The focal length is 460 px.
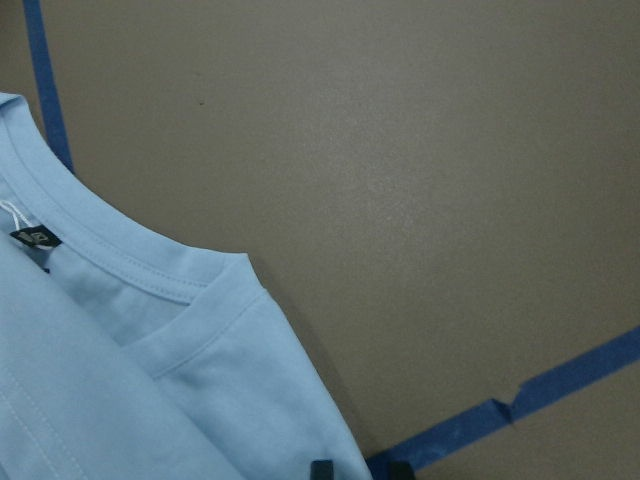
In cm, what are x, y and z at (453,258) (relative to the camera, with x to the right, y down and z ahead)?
(5.4, 0.8, 18.9)

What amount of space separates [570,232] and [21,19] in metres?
0.33

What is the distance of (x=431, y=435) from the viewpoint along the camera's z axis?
0.16m

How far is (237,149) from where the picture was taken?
0.22m

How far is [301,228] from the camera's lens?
202 millimetres

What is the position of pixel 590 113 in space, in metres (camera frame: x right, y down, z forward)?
(0.126, -0.059, 0.216)

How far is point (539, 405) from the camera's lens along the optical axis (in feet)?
0.53

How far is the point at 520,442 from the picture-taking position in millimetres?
157

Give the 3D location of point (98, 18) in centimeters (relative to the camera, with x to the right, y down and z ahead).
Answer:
(-13.3, -13.2, 27.5)

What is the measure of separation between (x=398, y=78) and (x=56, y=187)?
17.6cm

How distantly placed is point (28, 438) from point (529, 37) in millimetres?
285

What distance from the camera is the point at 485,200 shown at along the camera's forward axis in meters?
0.20

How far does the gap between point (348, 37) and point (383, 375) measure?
0.18m

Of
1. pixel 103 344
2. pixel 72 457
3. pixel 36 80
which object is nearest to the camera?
pixel 72 457

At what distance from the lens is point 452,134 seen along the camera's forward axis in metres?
0.22

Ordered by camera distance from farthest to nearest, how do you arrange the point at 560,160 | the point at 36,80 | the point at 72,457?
the point at 36,80 > the point at 560,160 > the point at 72,457

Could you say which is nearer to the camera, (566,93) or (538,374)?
(538,374)

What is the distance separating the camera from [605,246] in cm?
18.6

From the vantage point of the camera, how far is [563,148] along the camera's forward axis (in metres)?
0.21

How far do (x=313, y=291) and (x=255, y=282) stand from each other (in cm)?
2.4

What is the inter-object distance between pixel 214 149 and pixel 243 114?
0.080ft

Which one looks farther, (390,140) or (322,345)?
(390,140)

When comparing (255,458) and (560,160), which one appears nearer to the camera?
(255,458)
